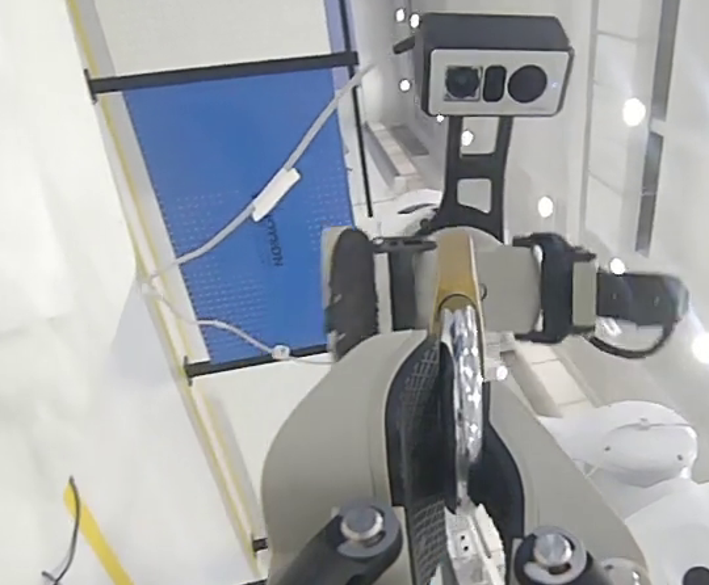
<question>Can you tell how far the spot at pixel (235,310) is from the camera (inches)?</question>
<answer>137.6</answer>
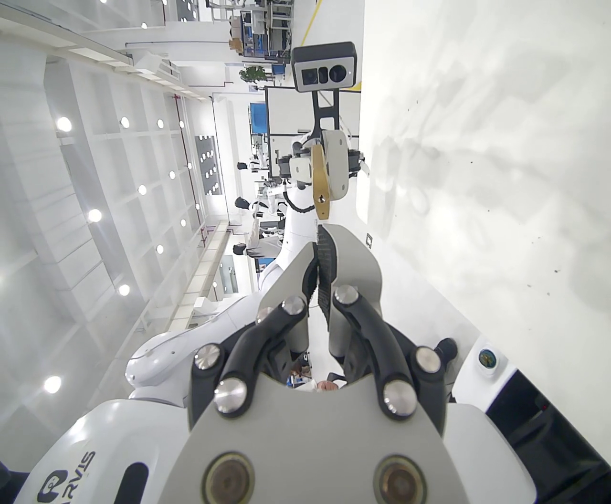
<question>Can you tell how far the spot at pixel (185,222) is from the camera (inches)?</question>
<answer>217.8</answer>
